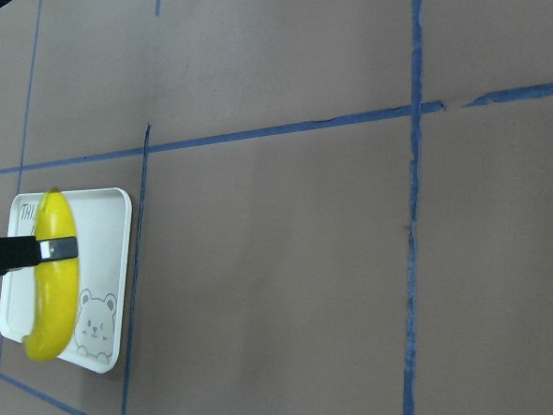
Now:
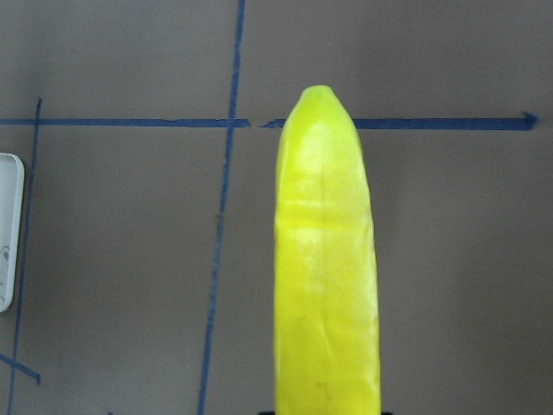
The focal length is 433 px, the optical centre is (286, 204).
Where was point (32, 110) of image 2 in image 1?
[139, 138]
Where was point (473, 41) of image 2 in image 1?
out of view
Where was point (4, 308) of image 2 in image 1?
[109, 367]
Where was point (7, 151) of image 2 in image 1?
[112, 185]
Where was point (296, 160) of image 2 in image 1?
moved
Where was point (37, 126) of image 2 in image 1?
[147, 155]
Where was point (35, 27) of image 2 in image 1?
[140, 52]
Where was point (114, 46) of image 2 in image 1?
[241, 52]
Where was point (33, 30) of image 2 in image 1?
[138, 55]
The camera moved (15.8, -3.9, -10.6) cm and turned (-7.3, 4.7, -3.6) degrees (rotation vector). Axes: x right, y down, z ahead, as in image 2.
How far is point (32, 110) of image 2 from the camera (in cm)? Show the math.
Same point in image 1: (139, 138)
Lens distortion: small
With the camera's turn undone = (139, 138) rotated by (7.3, -4.7, 3.6) degrees = (100, 66)
Parallax in x = 100 - 32 = 68 px
Pixels from centre = 100 - 286 = -186 px
Depth = (focal length * move right - pixels from centre * move ahead) / parallax = (433 * 15.8 - (-186) * (-10.6)) / 68 = (6841.4 - 1971.6) / 68 = 4869.8 / 68 = 71.6 cm
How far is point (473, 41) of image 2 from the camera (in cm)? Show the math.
Same point in image 1: out of view, so can't triangulate
Estimated depth ~ 37.3 cm
